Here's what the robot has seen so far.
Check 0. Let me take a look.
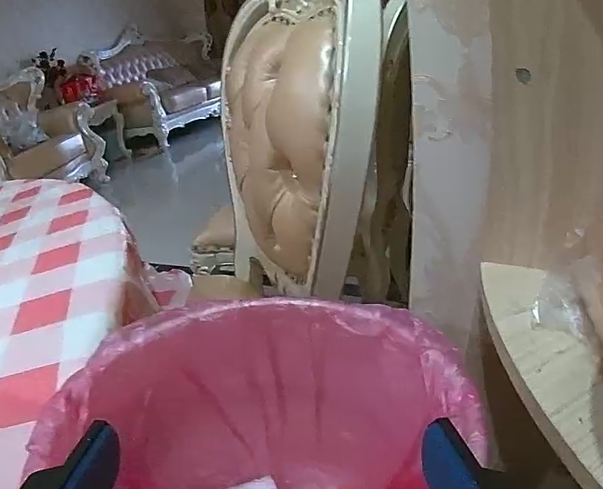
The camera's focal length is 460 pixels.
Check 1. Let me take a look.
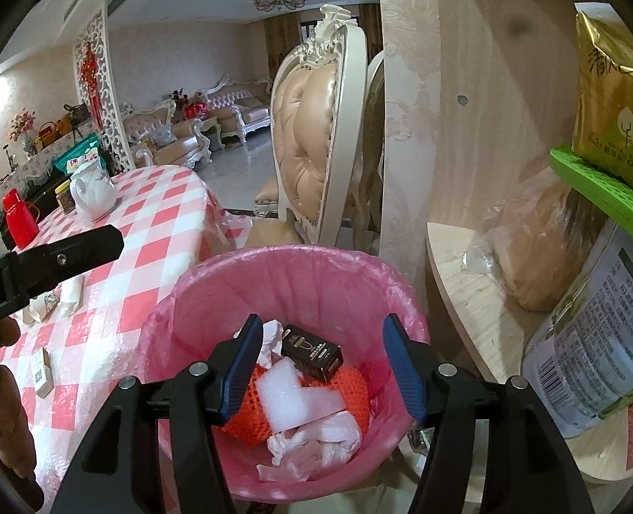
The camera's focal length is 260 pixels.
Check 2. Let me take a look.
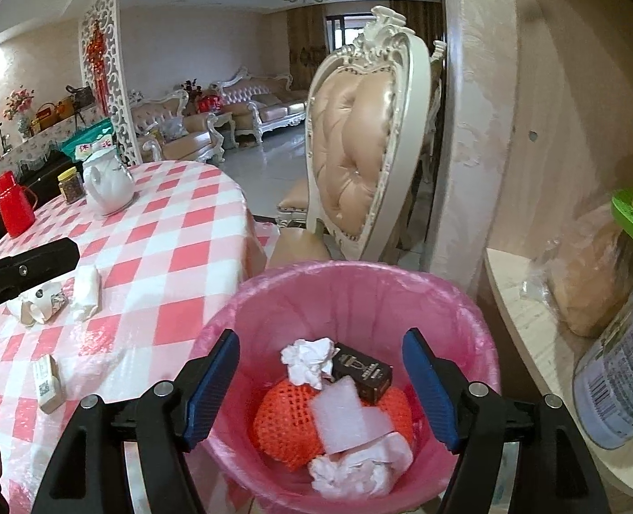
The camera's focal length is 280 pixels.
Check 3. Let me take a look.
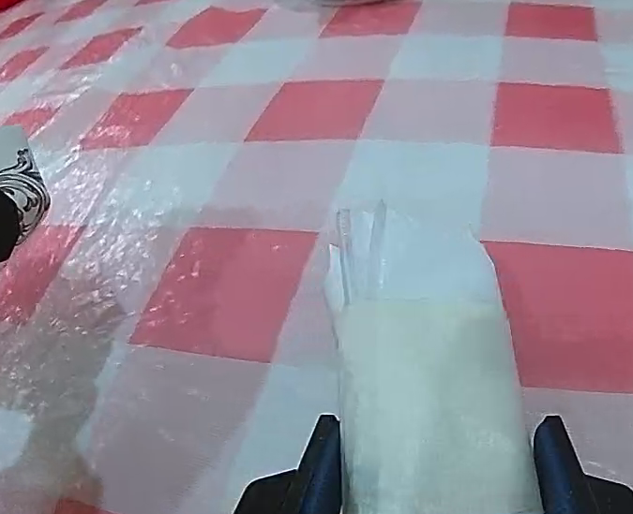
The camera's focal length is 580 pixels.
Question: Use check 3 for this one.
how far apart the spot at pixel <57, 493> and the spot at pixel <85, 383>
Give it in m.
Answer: 0.041

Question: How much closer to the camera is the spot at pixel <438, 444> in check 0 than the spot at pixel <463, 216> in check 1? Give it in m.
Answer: 0.137

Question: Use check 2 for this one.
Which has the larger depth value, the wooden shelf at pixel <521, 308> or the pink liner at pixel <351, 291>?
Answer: pink liner

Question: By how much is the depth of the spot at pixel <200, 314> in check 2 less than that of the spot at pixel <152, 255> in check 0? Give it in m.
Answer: 1.998

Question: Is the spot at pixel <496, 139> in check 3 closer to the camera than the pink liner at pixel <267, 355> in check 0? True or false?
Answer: True.

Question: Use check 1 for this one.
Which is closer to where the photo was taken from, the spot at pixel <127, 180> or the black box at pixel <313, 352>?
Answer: black box at pixel <313, 352>

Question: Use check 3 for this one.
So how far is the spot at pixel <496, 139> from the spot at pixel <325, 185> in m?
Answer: 0.074

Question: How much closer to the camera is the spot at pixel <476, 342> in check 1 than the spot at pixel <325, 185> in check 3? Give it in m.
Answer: 0.085

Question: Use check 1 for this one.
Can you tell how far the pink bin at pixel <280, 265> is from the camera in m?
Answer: 0.280

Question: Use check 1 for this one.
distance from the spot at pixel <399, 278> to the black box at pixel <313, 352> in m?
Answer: 0.149

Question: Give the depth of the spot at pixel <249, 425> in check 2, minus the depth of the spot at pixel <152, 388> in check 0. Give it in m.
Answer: -0.042

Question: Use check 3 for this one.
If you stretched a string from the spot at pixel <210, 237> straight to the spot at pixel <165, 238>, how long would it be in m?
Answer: 0.021

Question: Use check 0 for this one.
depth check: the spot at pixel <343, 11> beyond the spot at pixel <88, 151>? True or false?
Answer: False.

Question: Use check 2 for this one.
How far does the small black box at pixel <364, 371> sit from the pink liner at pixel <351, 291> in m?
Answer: 0.100

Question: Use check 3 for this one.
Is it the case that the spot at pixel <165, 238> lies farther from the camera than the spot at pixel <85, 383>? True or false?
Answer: True.

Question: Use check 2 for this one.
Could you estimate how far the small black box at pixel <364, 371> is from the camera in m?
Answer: 0.305

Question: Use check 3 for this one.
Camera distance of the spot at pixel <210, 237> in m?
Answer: 0.224

